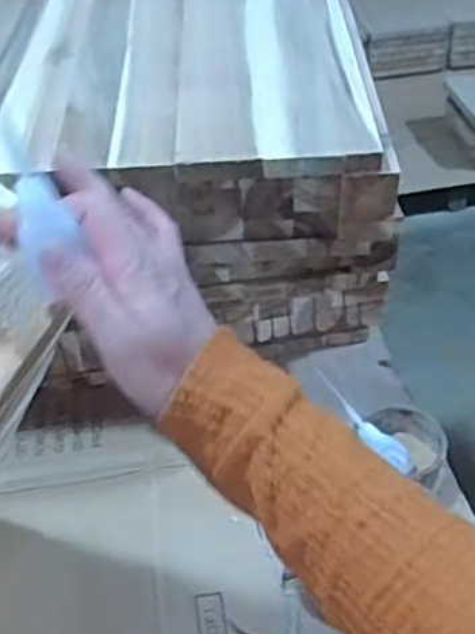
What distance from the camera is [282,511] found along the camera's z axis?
36.7cm

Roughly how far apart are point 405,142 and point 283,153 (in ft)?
6.286

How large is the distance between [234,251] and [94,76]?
20.3 centimetres

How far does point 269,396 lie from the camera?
372 millimetres

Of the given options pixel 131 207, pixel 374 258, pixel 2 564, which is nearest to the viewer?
pixel 131 207

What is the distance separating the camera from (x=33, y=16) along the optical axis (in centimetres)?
78.7

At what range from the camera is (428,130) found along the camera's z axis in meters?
2.441

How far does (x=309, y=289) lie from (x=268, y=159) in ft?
0.691

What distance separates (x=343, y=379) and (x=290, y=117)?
1.012ft

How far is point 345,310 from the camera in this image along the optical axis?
32.98 inches

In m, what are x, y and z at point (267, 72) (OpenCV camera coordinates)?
(0.025, -0.207, 0.680)

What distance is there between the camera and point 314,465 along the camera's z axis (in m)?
0.363

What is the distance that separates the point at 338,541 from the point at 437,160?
2.253 m

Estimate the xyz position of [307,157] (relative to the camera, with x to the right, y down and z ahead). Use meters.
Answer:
(0.051, -0.116, 0.587)

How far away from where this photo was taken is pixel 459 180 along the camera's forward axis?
7.899 ft

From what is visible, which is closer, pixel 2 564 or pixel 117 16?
pixel 2 564

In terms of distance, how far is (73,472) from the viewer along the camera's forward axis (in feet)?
2.454

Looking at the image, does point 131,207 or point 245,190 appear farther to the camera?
point 245,190

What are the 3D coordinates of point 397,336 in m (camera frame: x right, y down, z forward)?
(0.391, 0.049, 1.956)

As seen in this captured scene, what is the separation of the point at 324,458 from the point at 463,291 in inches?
80.68

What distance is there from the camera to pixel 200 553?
0.679 meters

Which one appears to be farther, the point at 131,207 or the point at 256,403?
the point at 131,207

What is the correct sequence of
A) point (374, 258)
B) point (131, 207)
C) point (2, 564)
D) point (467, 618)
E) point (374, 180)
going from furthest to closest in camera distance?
point (374, 258) → point (2, 564) → point (374, 180) → point (131, 207) → point (467, 618)
